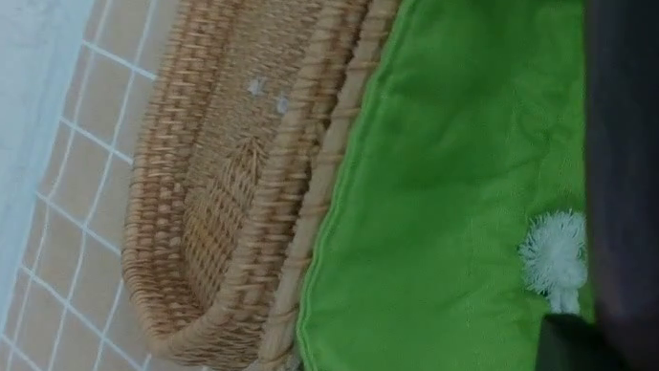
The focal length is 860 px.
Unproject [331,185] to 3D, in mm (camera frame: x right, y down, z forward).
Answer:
(1, 0, 225)

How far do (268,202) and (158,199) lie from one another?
0.15 meters

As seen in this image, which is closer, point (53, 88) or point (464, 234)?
point (464, 234)

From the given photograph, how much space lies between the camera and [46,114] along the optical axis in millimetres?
525

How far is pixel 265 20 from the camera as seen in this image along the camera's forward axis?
373 millimetres

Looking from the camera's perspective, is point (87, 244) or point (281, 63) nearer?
point (281, 63)

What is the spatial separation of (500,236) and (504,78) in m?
0.05

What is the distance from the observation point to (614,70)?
7.9 cm

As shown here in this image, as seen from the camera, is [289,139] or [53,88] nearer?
[289,139]

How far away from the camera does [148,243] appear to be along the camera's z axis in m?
0.40

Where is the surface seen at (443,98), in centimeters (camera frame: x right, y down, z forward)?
(3.2, -2.4, 23.9)

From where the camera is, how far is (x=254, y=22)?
380 millimetres

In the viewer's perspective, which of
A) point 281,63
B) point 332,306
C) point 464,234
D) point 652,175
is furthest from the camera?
point 281,63

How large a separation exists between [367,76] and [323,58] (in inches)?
1.28

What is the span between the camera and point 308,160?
0.846 feet

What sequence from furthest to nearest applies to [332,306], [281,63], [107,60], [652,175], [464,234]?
1. [107,60]
2. [281,63]
3. [464,234]
4. [332,306]
5. [652,175]

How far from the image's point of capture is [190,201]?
0.40m

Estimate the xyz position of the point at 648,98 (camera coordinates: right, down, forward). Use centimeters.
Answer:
(2.9, -0.8, 7.8)

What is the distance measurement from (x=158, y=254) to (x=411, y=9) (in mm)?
218

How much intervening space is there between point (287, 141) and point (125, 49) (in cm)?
26.5

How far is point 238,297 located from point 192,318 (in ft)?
0.25

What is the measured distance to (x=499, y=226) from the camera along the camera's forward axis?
0.916 feet

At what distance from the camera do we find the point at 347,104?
223mm
